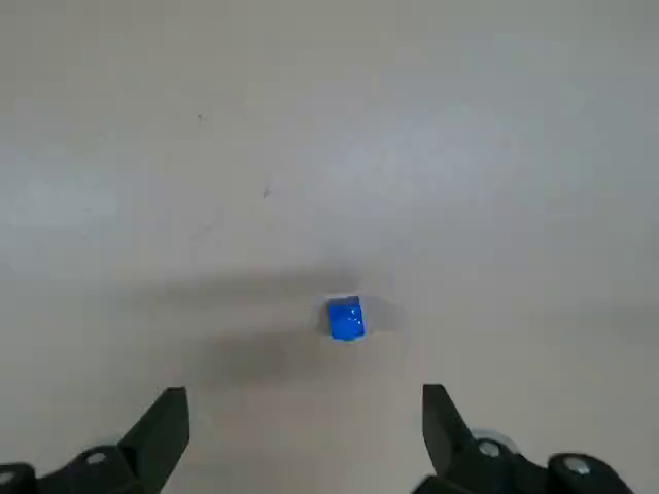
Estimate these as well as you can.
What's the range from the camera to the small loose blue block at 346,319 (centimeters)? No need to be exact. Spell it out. thirty-six centimetres
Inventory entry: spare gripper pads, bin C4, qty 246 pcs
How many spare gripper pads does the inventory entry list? The entry lists 246 pcs of spare gripper pads.
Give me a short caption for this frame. Small object between gripper fingers
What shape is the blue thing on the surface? Roughly a cube
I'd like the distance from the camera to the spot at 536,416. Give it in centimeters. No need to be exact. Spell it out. forty centimetres
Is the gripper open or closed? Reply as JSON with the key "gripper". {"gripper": "open"}
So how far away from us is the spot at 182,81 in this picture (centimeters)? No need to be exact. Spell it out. thirty-nine centimetres
